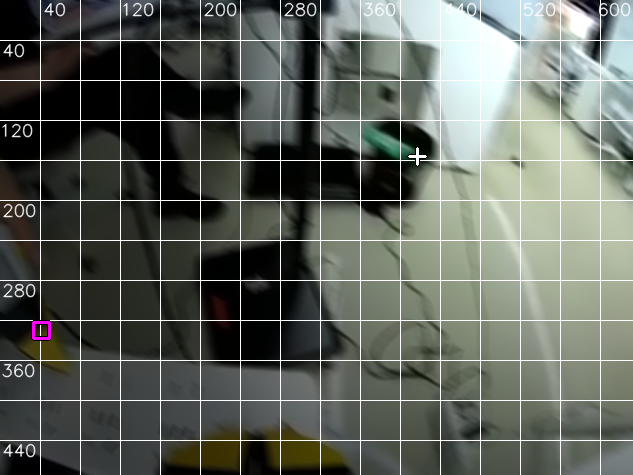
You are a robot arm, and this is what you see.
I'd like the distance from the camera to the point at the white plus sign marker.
120.2 cm
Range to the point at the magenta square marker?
11.7 cm
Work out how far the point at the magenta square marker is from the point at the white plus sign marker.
124.7 cm
